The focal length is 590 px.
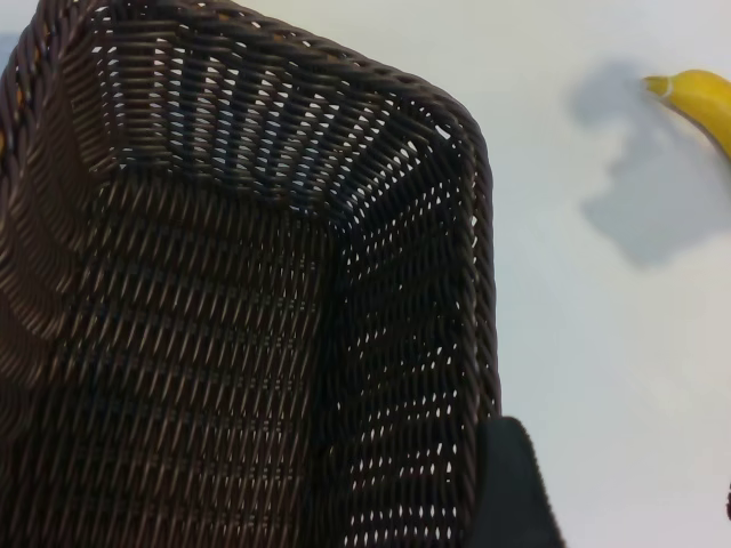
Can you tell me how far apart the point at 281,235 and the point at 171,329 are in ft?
0.27

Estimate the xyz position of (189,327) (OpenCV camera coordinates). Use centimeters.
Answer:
(-9.5, 3.5, 30.5)

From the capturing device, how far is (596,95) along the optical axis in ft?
1.69

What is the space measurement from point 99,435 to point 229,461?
0.198 ft

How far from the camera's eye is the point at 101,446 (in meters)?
0.27

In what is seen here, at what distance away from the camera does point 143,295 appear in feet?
0.99

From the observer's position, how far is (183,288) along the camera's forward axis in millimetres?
311

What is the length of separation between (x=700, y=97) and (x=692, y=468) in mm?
302

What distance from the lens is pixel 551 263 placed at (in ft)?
1.43

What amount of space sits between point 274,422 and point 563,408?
19.9 centimetres

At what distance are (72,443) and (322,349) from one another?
0.422 feet

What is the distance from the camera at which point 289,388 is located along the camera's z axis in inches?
12.44

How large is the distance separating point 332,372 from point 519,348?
0.454 feet

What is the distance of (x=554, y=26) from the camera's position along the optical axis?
519 millimetres

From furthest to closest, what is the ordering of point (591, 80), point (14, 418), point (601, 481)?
point (591, 80) → point (601, 481) → point (14, 418)

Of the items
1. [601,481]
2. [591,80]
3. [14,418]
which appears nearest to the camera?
[14,418]

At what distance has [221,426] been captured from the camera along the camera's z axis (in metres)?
0.29

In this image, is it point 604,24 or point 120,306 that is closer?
point 120,306

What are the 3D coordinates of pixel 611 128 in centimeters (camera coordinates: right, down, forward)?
(20.5, -11.2, 51.1)

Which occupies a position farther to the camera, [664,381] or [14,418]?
[664,381]

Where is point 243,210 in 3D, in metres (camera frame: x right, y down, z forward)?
(-0.074, -0.028, 0.342)

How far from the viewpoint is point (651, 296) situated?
467mm
